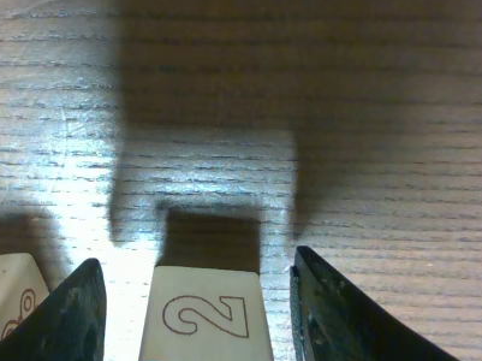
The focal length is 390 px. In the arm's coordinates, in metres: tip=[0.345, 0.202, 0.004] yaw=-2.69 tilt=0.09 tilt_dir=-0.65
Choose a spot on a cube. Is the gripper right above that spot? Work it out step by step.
Cube: pixel (207, 319)
Where the gripper would land: (187, 288)
Error right in the image ≈ 0.005 m
Error up in the image ≈ -0.003 m
Image right, in the arm's axes = (cos(yaw), sin(yaw)) = (cos(-2.69), sin(-2.69)) = (-0.900, -0.436)
Image up, in the arm's axes = (-sin(yaw), cos(yaw)) = (0.436, -0.900)
Move = error right × image right + error up × image up = 0.005 × (-0.900, -0.436) + (-0.003) × (0.436, -0.900) = (-0.006, 0.001) m
Goal = tip + move = (0.345, 0.202) + (-0.006, 0.001) = (0.339, 0.203) m
Length of the move = √((-0.006)² + 0.001²) = 0.006 m
Lined up (within 0.02 m)? 0.006 < 0.02, so yes
